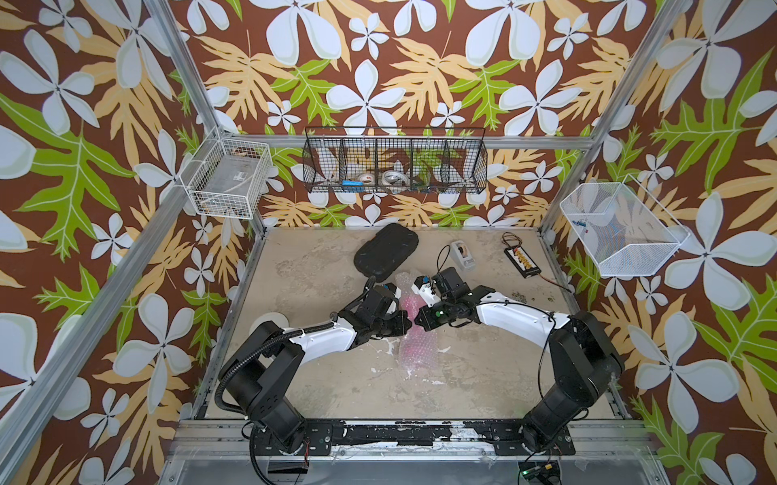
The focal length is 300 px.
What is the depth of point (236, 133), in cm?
94.8
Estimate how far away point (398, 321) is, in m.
0.79
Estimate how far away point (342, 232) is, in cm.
123.4
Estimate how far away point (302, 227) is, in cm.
127.3
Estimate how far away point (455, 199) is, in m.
1.17
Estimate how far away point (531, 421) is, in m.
0.66
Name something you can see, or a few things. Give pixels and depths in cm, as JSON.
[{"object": "black wire basket", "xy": [342, 159], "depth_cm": 98.3}, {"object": "black battery holder with wires", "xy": [512, 243], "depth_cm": 115.2}, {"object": "black base mounting rail", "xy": [504, 439], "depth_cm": 75.4}, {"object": "black hard plastic case", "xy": [379, 254], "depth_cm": 110.4}]
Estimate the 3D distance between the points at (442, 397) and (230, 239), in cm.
87.1
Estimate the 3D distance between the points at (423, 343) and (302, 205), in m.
0.72
